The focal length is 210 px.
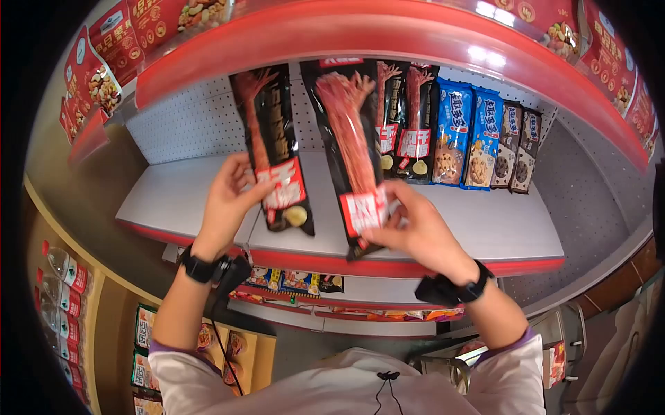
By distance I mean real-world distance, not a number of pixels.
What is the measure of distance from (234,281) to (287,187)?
143mm

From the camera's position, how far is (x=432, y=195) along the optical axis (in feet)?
1.398

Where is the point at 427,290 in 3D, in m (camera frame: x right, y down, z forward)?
(0.105, 0.102, 0.252)

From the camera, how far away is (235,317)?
1370mm

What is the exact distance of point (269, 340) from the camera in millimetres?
1288

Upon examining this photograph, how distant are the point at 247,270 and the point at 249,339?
1.090 m

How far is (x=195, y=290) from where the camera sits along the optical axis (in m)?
0.208

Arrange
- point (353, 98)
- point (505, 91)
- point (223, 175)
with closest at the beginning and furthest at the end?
point (353, 98), point (223, 175), point (505, 91)

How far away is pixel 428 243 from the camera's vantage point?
0.205 m

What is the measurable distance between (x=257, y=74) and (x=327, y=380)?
0.487 meters

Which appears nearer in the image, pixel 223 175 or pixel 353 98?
pixel 353 98

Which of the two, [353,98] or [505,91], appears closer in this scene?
[353,98]

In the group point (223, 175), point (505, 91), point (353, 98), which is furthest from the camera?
point (505, 91)

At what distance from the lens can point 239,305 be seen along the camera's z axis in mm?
1301

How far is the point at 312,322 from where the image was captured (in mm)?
1233

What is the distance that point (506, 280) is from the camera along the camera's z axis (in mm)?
659

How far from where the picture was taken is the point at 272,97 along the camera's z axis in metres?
0.194

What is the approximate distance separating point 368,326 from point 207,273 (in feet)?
4.209

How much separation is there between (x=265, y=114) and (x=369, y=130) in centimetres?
11.6

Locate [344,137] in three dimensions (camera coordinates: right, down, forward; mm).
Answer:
(-2, -69, 186)

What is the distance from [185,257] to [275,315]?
126.2 centimetres

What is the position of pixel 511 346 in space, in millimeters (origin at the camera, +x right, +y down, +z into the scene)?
(236, 191, 188)
